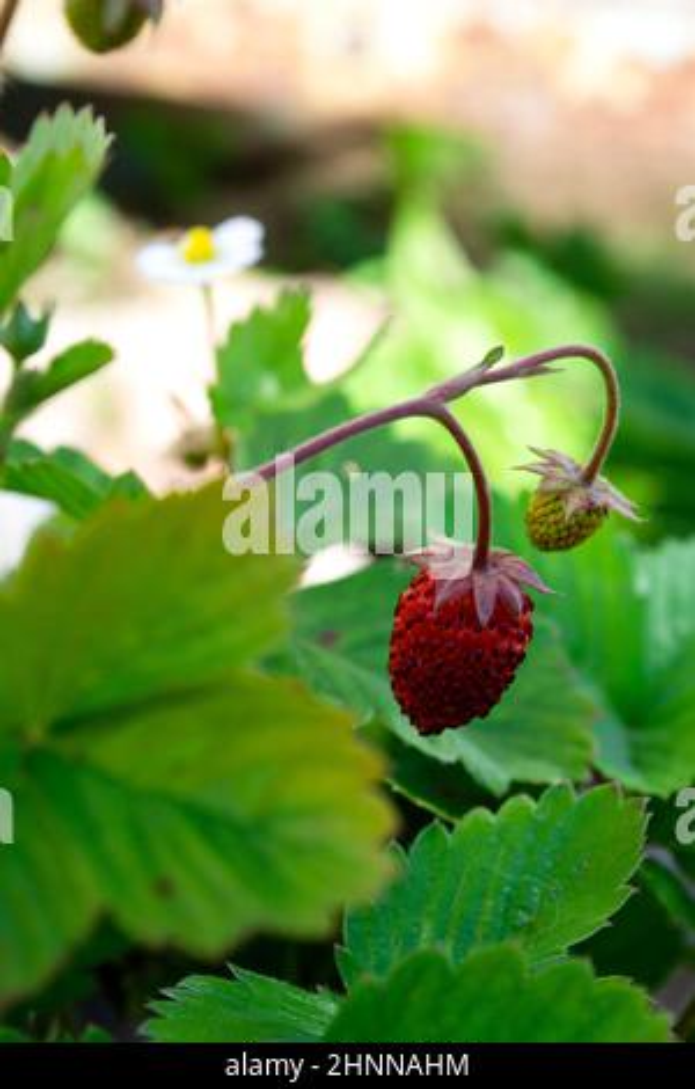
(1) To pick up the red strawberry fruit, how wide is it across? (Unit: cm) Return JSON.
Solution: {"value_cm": 1.2}
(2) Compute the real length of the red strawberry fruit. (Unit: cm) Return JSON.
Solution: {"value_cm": 1.8}
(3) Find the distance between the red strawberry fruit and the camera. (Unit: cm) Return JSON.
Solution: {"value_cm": 24.6}
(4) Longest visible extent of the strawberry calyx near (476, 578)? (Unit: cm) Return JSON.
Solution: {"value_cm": 1.3}
